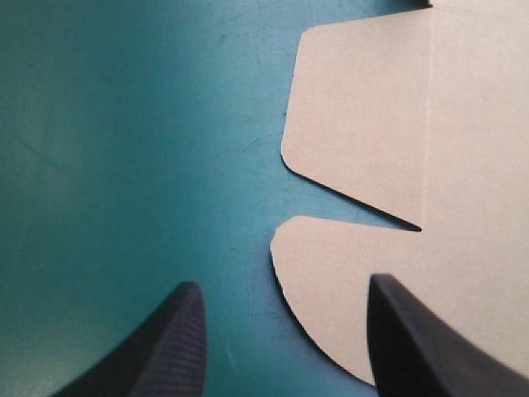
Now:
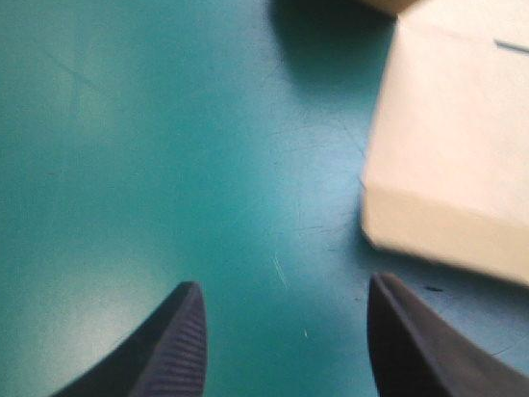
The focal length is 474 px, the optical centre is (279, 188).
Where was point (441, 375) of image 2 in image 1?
on the gripper
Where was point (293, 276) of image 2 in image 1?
[244, 363]
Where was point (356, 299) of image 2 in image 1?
[304, 387]
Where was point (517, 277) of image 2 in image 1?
hidden
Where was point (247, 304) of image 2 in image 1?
hidden
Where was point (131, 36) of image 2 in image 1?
[100, 120]
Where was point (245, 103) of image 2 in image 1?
[206, 189]
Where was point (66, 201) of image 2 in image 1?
[19, 281]
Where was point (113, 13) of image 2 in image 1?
[85, 98]
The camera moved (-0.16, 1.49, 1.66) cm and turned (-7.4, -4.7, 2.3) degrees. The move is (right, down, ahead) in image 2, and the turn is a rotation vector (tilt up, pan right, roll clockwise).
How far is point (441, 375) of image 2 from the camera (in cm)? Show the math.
In image 1: it moves with the camera, so can't triangulate
Depth ≈ 7.4 cm
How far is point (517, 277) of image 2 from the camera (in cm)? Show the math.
In image 1: hidden, so can't triangulate
Depth ≈ 26.9 cm
